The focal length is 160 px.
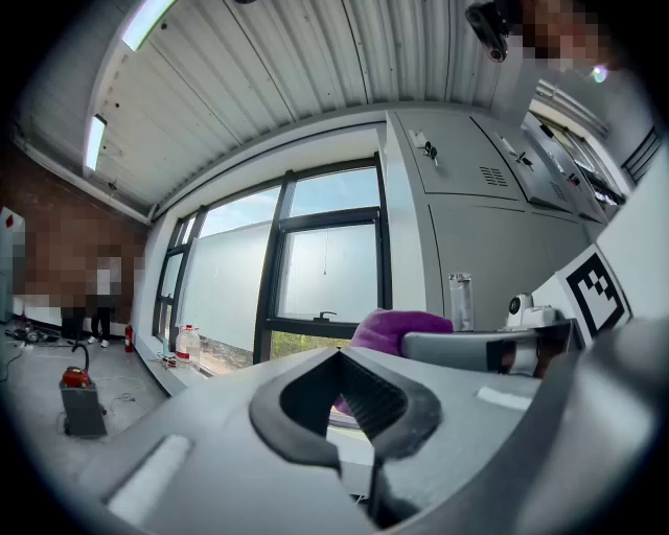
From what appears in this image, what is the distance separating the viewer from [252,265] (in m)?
1.420

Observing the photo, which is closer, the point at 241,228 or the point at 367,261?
the point at 367,261

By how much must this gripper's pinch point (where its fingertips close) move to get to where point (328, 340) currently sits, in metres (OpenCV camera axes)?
(-0.063, 0.453, 0.966)

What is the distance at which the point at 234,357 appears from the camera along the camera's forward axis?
4.038ft

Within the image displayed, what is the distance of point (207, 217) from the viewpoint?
202.1 centimetres

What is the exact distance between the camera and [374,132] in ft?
3.776

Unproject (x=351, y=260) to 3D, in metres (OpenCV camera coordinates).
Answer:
(0.114, -0.066, 1.171)

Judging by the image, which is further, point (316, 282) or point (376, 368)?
point (316, 282)

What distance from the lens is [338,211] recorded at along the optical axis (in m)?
1.274

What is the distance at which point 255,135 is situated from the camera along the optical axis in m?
1.380

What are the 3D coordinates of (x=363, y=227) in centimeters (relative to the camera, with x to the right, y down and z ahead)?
(21.3, -33.6, 122.0)

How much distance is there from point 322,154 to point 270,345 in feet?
6.199

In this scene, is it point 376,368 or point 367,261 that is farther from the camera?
point 367,261

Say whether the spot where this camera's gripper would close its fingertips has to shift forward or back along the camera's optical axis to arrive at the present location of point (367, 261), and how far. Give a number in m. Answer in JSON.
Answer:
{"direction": "forward", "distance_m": 1.026}

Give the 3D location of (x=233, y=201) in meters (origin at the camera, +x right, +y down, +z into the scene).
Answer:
(-1.439, -0.961, 1.890)

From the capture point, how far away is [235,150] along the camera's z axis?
1.469 m

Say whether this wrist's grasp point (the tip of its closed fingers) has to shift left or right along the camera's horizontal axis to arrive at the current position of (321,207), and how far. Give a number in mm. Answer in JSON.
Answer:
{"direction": "left", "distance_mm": 149}

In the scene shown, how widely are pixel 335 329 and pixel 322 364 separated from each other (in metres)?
1.012

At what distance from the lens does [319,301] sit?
3.778 ft

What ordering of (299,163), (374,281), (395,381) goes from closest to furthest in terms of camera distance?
(395,381)
(374,281)
(299,163)

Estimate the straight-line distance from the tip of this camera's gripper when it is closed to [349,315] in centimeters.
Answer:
99.5

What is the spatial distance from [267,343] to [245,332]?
27.0cm

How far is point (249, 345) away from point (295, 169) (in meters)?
1.881

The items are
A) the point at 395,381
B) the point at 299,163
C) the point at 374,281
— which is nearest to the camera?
the point at 395,381

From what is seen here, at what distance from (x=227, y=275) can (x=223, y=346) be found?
0.738m

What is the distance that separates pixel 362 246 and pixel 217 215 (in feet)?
7.046

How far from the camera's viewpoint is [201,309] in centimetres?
148.2
